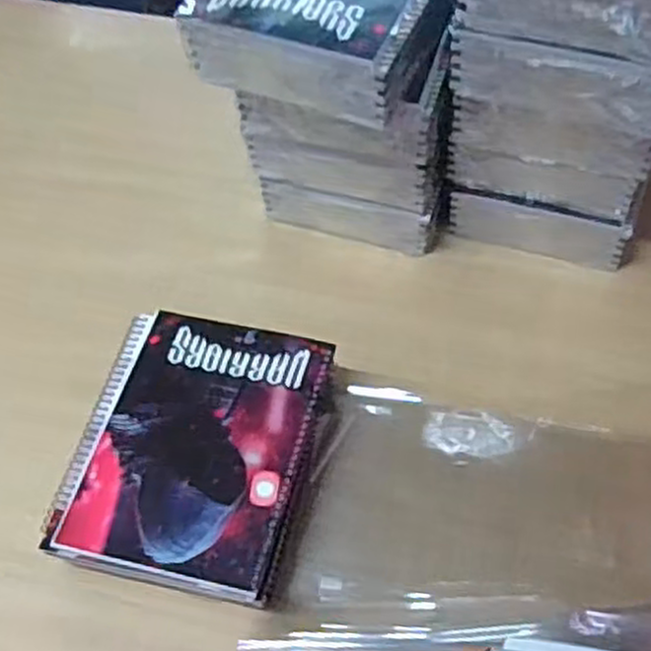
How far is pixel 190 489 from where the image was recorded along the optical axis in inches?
22.59

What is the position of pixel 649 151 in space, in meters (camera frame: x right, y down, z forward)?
(0.254, -0.135, 0.614)

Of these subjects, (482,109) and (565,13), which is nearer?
(565,13)

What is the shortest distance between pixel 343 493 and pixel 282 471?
0.075 m

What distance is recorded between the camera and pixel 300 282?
2.599ft

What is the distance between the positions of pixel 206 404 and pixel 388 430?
151 mm

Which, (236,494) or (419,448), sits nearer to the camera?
(236,494)

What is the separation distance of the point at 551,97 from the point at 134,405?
1.291 ft

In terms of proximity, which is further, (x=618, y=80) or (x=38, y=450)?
(x=38, y=450)

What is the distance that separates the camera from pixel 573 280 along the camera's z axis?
73.6 centimetres

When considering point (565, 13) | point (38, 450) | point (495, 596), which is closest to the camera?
point (565, 13)

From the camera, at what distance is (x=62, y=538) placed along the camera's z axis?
0.564 meters

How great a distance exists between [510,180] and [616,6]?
201 millimetres

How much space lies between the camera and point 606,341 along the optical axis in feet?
2.336

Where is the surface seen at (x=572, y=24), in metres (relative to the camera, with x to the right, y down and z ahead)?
(0.163, -0.196, 0.526)

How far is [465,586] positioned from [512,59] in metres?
0.392

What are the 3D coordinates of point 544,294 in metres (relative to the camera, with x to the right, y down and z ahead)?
(0.207, -0.028, 0.733)

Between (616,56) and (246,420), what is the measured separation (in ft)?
1.205

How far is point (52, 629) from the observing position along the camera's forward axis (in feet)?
1.951

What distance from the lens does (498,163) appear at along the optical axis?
2.220 ft

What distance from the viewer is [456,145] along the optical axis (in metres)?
0.682

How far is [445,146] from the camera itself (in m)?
0.690

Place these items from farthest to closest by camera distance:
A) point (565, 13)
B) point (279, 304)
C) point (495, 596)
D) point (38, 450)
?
point (279, 304)
point (38, 450)
point (495, 596)
point (565, 13)
